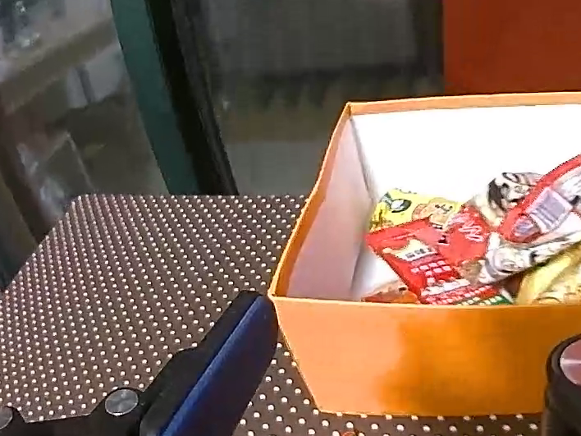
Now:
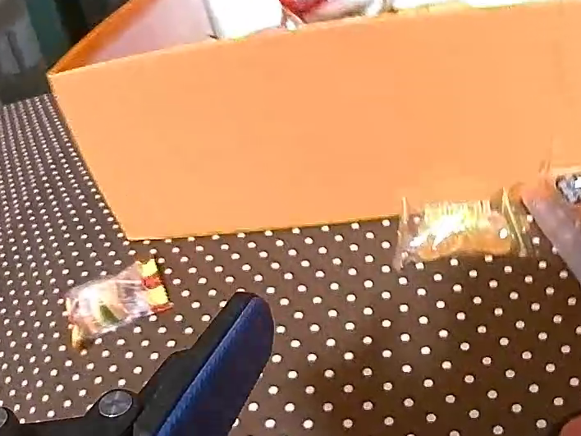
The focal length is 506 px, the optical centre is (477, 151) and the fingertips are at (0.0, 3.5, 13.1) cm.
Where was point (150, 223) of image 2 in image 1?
[349, 404]
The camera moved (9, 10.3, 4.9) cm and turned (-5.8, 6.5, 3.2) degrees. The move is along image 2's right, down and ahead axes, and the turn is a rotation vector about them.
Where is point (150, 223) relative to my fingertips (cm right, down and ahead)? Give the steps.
Same point in image 1: (349, 404)
Lens distortion: too large to triangulate
Estimated depth ≈ 26.7 cm
Right of the camera ≈ -20.5 cm
Down from the camera ≈ 4.5 cm
Offset = (right, down, depth) - fingertips = (-20.5, 4.5, 26.7) - (0.0, 3.5, 13.1) = (-20.5, 1.0, 13.6) cm
Is that point where the fingertips would close? no
